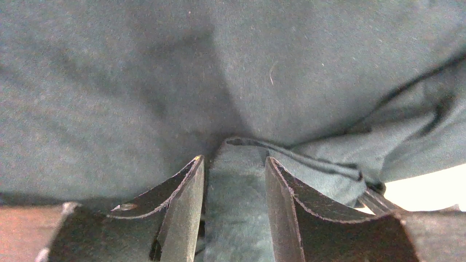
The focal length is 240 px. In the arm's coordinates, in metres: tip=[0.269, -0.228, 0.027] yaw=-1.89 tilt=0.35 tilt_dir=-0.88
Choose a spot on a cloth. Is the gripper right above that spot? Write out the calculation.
Cloth: at (141, 79)
Spot straight below the gripper: (231, 151)
Offset right in the image ≈ -0.049 m
Offset up in the image ≈ 0.052 m
Image right, in the arm's axes = (cos(yaw), sin(yaw)) = (cos(-1.89), sin(-1.89)) = (-0.314, -0.949)
Image up, in the arm's axes = (-sin(yaw), cos(yaw)) = (0.949, -0.314)
Move = offset right * image right + offset up * image up = -0.049 * (-0.314, -0.949) + 0.052 * (0.949, -0.314) = (0.065, 0.030) m
Goal = tip + move = (0.269, -0.228) + (0.065, 0.030) = (0.334, -0.198) m
Length of the move = sqrt(0.065^2 + 0.030^2) = 0.072 m
Lined up (within 0.02 m)? 0.072 >= 0.02, so no
